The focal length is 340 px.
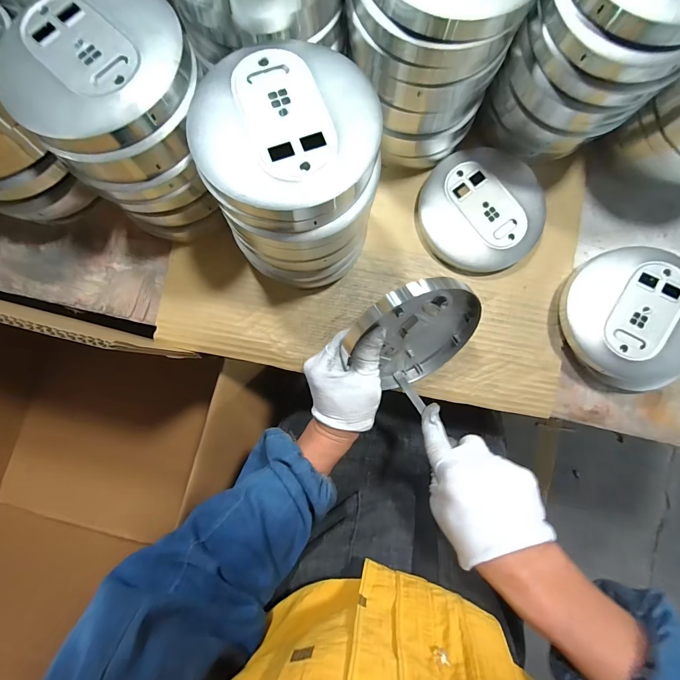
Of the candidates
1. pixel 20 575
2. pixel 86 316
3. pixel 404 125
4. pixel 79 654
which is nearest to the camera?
pixel 79 654

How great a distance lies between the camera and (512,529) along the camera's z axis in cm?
25.8

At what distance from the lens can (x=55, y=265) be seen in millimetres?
385

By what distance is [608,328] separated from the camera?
33.9 centimetres

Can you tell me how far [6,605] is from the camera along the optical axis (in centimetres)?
78.2

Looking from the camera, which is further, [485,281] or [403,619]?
[485,281]

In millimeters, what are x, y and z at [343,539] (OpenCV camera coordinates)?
(3, 203, 346)

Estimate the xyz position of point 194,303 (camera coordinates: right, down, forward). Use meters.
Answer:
(-0.161, -0.040, 0.376)

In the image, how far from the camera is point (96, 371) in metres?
0.833

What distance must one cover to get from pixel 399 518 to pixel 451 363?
0.571 ft

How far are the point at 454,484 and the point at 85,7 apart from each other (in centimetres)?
44.4

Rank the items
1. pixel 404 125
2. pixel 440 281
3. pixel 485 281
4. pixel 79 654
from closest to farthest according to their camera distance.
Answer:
pixel 79 654 < pixel 440 281 < pixel 404 125 < pixel 485 281

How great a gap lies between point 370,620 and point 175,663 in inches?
4.86

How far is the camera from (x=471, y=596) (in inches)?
13.28

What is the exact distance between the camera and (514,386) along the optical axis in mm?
375

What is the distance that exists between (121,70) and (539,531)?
451 mm

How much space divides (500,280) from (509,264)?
0.064ft

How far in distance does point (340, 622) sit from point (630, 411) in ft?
1.213

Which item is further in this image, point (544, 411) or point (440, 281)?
point (544, 411)

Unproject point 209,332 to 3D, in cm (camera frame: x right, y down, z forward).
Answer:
(-14.5, -0.8, 37.8)

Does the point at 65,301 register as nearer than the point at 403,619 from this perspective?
No

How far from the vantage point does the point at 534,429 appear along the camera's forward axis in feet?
3.442

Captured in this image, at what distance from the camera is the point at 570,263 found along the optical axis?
1.266ft
